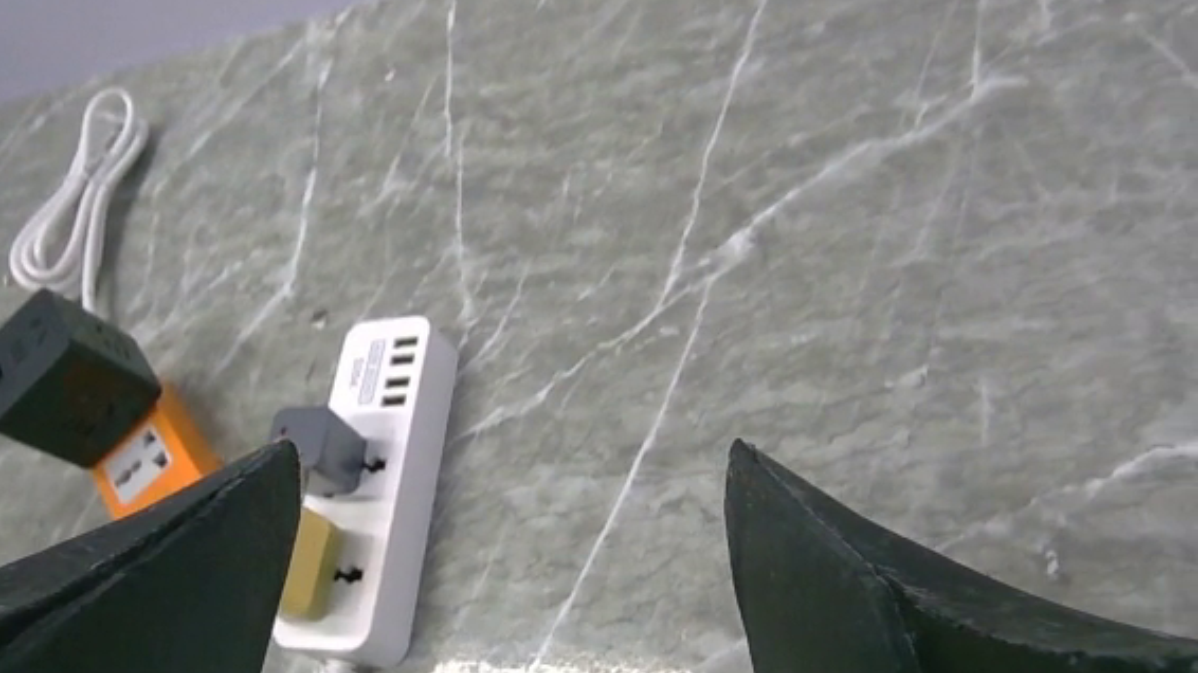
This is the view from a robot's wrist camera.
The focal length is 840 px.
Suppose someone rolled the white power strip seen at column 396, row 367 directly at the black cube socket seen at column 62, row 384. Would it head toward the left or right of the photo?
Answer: Left.
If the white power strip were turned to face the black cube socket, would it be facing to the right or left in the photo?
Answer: Left.
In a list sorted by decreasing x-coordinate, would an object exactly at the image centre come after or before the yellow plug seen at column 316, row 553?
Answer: Before.
